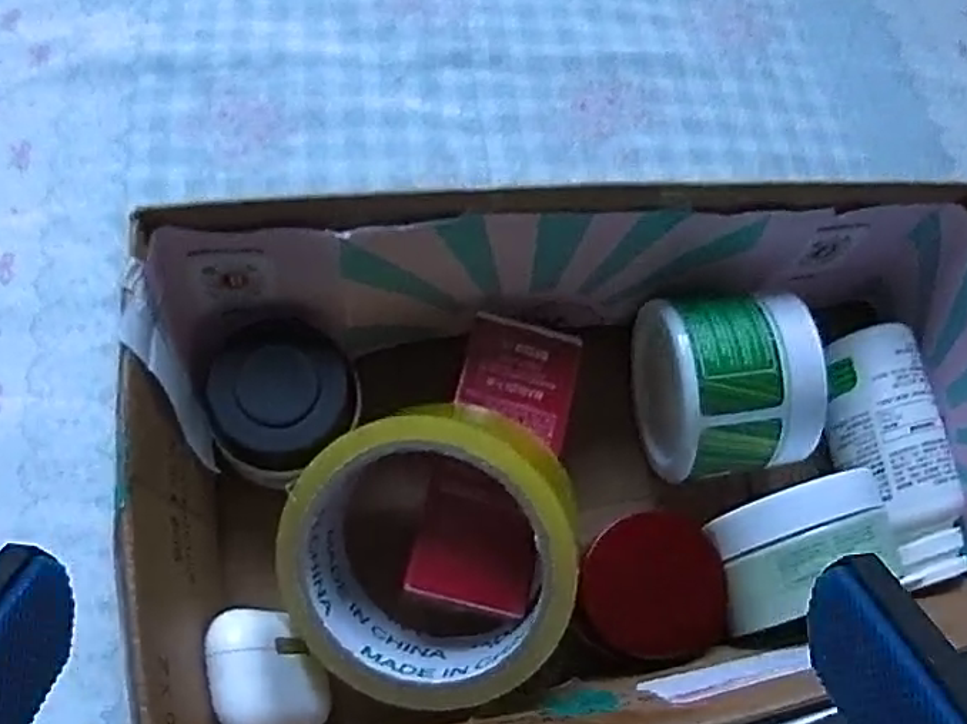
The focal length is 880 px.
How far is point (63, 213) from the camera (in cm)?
36.6
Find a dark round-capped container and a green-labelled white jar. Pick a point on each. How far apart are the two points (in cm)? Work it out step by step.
Dark round-capped container: at (274, 399), depth ≈ 29.0 cm
Green-labelled white jar: at (730, 385), depth ≈ 28.8 cm
Offset across the image ≈ 15.5 cm
Depth offset = 29.0 − 28.8 = 0.2 cm
Distance = √(offset across the image² + depth offset²) = √(15.5² + 0.2²) = 15.5 cm
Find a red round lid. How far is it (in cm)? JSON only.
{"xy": [652, 585], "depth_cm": 28.5}
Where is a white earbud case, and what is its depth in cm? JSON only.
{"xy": [267, 677], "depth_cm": 24.8}
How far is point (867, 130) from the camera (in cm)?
42.7
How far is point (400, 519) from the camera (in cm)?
30.0
